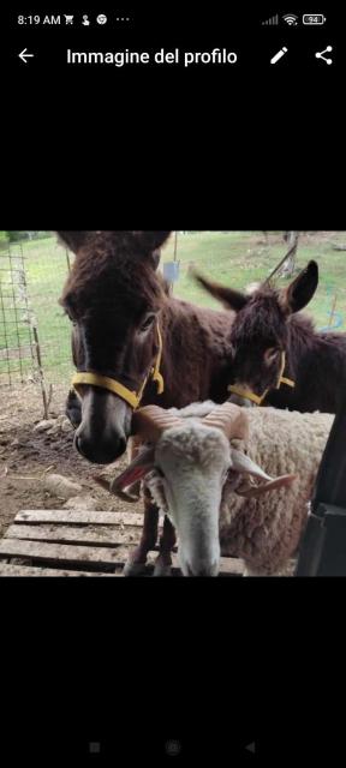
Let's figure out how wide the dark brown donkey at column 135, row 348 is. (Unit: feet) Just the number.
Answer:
1.6
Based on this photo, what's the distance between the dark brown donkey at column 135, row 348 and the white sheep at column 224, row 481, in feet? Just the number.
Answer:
1.7
